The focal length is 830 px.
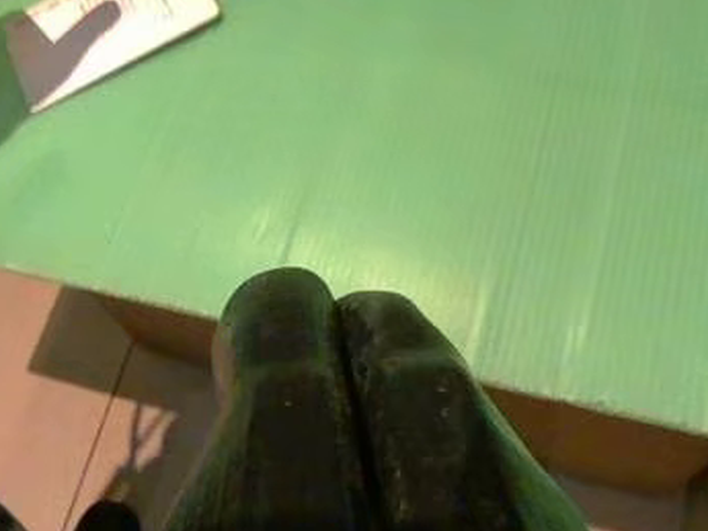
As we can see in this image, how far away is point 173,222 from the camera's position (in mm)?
274

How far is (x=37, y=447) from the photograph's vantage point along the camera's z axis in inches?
28.28

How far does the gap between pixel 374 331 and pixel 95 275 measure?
0.20 meters

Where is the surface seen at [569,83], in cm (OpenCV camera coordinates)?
(6.6, -5.6, 26.8)

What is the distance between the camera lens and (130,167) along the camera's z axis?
28.7 cm

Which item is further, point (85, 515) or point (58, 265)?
point (85, 515)

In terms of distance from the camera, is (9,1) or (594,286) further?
(9,1)

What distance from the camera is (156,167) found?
0.28 metres

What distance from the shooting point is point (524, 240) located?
0.818 feet

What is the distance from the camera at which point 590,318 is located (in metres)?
0.24

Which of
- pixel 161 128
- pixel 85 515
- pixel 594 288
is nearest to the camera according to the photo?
pixel 594 288

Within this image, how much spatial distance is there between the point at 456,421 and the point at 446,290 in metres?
0.18

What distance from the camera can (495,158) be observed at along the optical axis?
26.2cm

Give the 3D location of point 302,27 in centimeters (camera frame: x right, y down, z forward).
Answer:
(-1.8, -8.4, 29.8)

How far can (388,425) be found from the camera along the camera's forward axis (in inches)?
2.71

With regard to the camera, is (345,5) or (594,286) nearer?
(594,286)

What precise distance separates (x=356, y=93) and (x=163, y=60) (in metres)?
0.08

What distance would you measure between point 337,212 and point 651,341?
0.10 m

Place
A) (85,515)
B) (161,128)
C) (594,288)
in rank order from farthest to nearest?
1. (85,515)
2. (161,128)
3. (594,288)

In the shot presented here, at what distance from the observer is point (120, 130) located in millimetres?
294

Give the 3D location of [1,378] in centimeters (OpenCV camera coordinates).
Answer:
(-32.7, 10.5, 74.5)

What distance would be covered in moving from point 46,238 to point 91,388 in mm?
477

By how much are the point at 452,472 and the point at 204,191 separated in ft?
0.74
